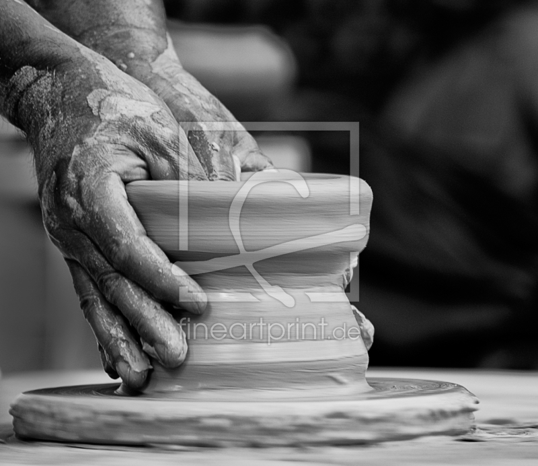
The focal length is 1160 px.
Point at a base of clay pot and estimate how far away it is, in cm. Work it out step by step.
Pixel: (245, 418)
Edges: (13, 418), (471, 415)
Apparent size = sqrt((471 - 13)^2 + (418 - 415)^2) = 458 px
True size ≈ 27.0 cm
Depth = focal length * true size / apparent size = 1160 * 27.0 / 458 = 68.4 cm
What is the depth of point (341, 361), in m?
0.745
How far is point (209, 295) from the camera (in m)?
0.738
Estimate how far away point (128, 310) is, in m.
0.734
